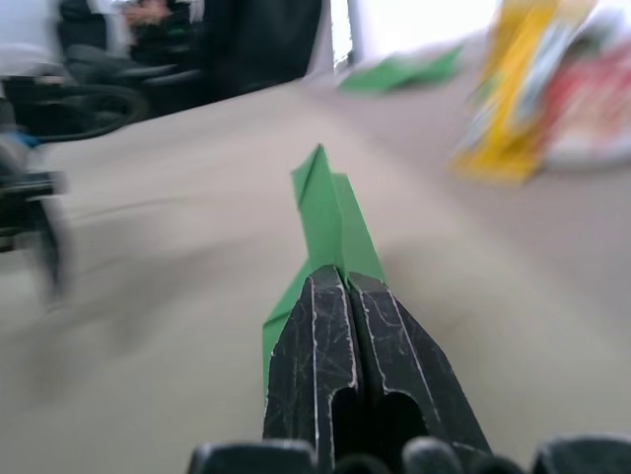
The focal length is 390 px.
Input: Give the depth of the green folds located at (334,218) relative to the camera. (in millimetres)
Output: approximately 122 mm
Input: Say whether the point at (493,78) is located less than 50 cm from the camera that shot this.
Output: yes
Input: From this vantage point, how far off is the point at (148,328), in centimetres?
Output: approximately 22 cm
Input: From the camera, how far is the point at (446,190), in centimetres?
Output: approximately 28 cm
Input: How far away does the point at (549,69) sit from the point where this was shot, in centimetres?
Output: approximately 26 cm
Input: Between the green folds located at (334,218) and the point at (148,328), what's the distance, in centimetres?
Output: approximately 15 cm
